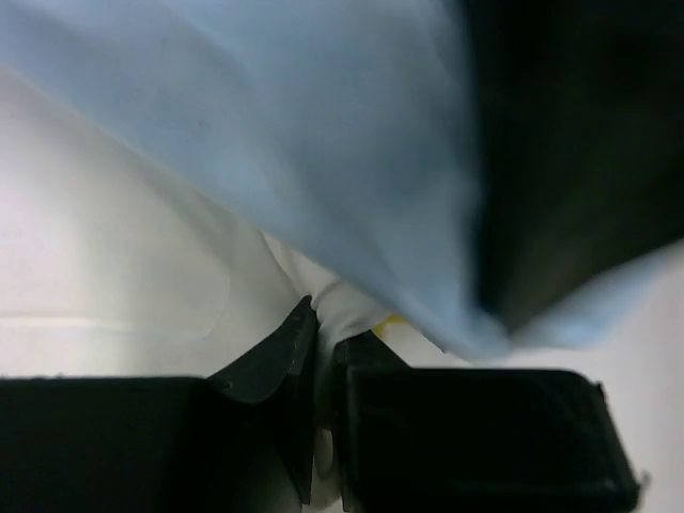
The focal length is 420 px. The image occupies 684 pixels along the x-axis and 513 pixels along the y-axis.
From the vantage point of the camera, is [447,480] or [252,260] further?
[252,260]

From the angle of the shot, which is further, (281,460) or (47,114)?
(47,114)

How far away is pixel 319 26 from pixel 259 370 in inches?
5.92

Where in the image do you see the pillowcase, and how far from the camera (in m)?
(299, 118), 0.170 m

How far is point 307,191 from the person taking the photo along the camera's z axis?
0.174 m

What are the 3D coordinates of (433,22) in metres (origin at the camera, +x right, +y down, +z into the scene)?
(0.041, -0.111, 0.191)

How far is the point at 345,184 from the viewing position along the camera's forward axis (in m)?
0.174

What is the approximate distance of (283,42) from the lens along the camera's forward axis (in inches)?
6.72

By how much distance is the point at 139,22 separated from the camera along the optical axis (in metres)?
0.173

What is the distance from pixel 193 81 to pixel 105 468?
0.175m

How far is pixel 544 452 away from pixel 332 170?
6.04 inches

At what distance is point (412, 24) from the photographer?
0.614 ft

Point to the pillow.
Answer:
(337, 305)

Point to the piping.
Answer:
(390, 319)

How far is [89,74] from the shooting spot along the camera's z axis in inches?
6.75

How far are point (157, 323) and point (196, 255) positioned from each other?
0.121ft

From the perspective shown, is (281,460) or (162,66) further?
(162,66)

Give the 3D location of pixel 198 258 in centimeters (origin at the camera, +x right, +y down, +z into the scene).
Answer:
(-7.1, -0.2, 20.1)

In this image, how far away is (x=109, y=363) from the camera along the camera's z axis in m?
0.192

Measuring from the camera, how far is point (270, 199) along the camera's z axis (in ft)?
0.577
